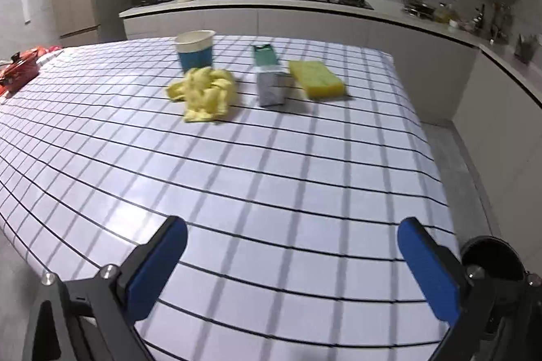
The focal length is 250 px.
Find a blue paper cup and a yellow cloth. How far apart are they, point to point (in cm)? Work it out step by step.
Blue paper cup: pixel (194, 46), depth ≈ 34.0 cm
Yellow cloth: pixel (207, 90), depth ≈ 31.9 cm
Difference in the image plane ≈ 8.5 cm
Depth difference = 34.0 − 31.9 = 2.1 cm
Distance = √(difference in the image plane² + depth difference²) = √(8.5² + 2.1²) = 8.8 cm
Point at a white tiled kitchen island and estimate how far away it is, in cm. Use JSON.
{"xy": [291, 293], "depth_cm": 16.5}
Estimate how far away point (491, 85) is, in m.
1.194
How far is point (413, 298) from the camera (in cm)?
15.8
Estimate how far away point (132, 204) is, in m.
0.214
